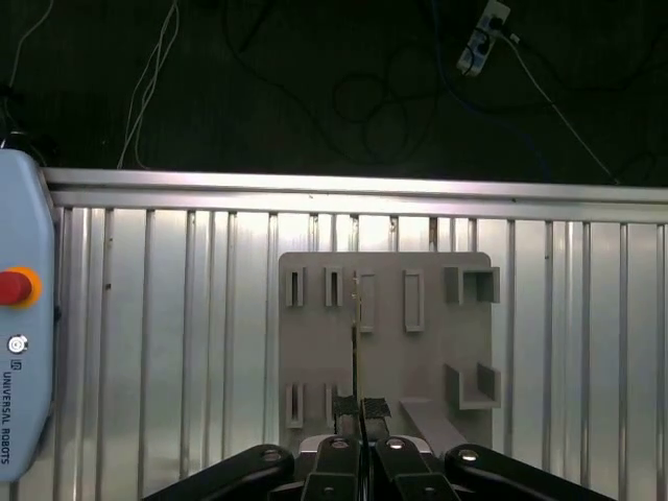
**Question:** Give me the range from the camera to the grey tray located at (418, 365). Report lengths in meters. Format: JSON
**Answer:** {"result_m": 0.400}

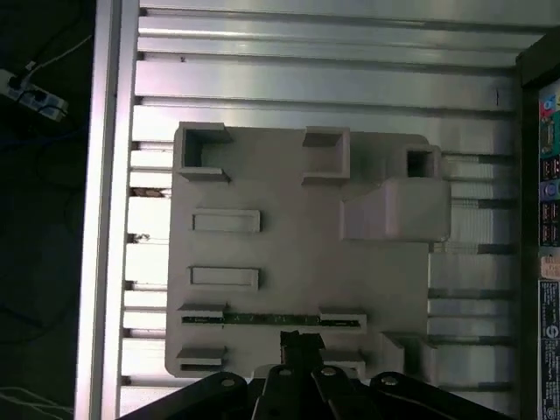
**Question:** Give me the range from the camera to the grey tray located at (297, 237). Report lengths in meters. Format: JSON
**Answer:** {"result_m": 0.288}

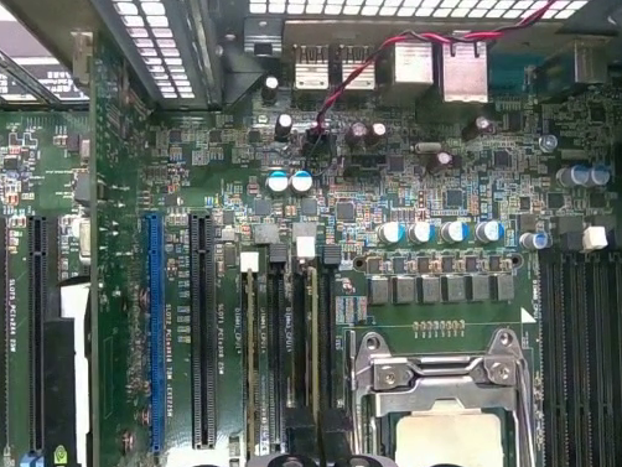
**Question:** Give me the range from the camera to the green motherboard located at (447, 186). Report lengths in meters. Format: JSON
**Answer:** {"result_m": 0.208}

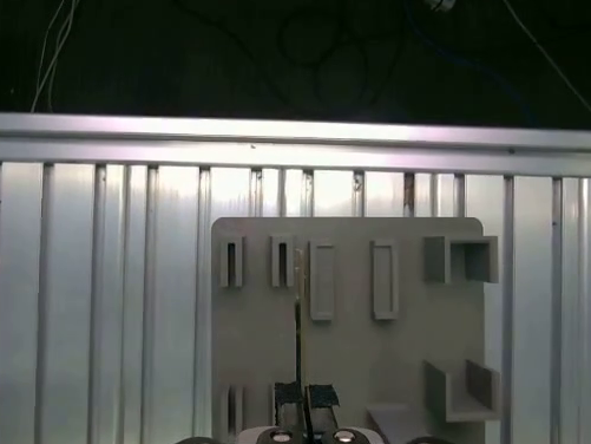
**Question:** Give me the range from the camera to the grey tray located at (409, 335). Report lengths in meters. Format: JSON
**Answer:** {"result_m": 0.357}

